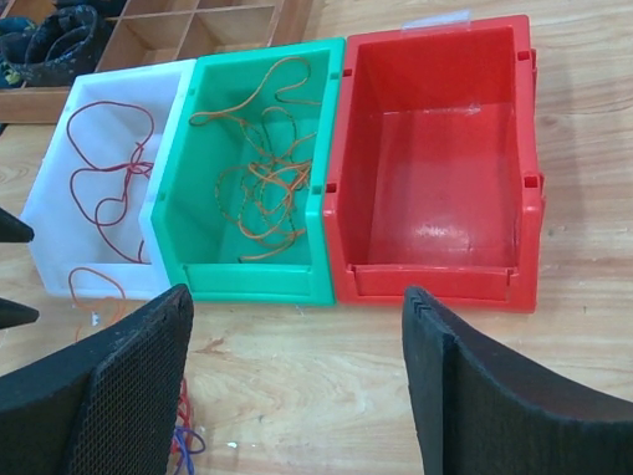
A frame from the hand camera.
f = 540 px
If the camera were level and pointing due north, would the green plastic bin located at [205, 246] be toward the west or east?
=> West.
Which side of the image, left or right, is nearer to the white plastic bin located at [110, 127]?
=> Left.
